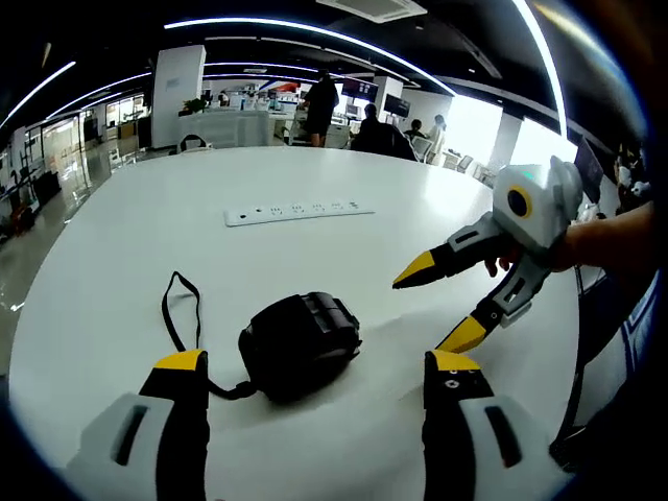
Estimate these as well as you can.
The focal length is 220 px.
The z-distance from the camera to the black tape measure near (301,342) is 5 inches.
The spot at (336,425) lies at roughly 5 inches from the camera.
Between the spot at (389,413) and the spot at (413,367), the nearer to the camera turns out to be the spot at (389,413).
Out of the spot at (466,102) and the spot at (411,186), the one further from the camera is the spot at (466,102).
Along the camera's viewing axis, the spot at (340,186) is 21 inches out.
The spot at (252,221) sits 13 inches from the camera.
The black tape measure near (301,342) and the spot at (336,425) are 4 inches apart.
